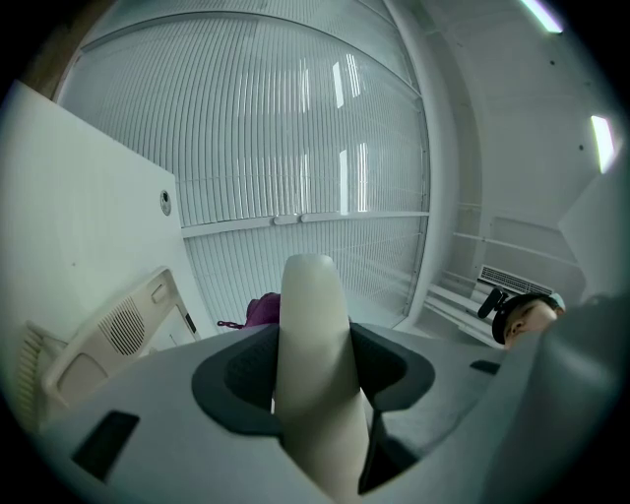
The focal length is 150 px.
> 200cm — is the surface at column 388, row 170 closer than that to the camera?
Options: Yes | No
Yes
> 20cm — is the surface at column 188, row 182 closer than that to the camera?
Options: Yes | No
No
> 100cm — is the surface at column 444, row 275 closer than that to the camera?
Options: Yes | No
No
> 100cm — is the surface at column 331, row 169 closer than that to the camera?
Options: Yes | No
Yes
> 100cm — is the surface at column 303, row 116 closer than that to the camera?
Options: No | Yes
Yes
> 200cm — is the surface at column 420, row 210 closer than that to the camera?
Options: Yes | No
Yes
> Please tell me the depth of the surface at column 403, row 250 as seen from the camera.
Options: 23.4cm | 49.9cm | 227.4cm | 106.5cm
106.5cm
